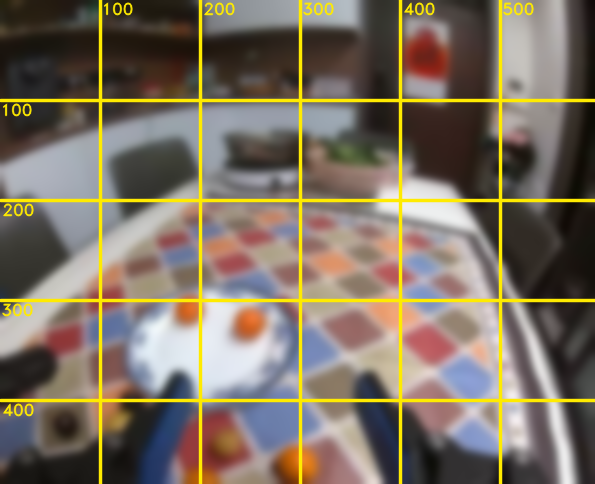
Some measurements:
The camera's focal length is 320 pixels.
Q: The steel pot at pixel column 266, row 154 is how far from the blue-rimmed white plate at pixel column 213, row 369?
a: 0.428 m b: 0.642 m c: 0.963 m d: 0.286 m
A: b
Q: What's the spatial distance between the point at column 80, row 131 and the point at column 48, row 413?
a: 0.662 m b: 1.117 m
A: b
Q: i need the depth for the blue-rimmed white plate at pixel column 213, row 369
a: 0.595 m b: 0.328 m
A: b
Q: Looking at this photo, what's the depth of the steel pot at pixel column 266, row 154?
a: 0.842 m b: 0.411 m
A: a
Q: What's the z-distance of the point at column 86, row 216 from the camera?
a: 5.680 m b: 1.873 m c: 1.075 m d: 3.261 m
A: c
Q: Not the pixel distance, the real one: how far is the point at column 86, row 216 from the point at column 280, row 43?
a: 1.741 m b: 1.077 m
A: a
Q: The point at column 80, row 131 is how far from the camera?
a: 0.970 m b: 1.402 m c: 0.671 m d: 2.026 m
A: a
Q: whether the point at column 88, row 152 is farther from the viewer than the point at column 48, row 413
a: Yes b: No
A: a
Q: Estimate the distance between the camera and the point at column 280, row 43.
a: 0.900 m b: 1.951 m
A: b
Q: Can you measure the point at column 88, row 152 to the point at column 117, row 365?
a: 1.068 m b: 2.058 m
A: a
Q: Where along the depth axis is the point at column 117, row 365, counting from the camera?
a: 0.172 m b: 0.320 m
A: b
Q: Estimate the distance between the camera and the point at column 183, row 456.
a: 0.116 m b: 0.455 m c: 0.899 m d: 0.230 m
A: d
